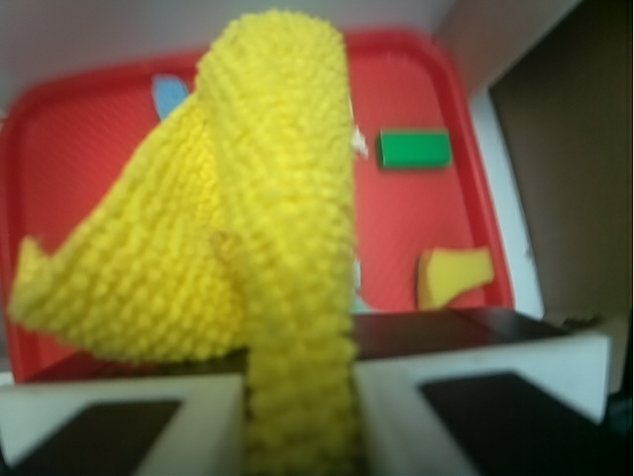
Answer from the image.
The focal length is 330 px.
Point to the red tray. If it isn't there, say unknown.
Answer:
(59, 130)
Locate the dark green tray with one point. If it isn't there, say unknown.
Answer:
unknown
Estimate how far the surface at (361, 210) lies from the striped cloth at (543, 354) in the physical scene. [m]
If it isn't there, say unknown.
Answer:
unknown
